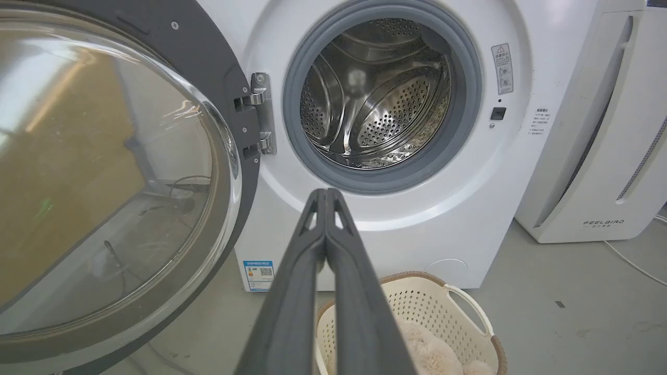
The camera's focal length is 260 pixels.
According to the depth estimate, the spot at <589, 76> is 0.606 metres from the camera.
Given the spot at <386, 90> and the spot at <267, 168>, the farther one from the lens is the spot at <386, 90>.
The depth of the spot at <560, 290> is 0.667 metres.
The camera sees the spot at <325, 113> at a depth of 0.804 metres.
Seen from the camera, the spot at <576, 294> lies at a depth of 0.652 metres.
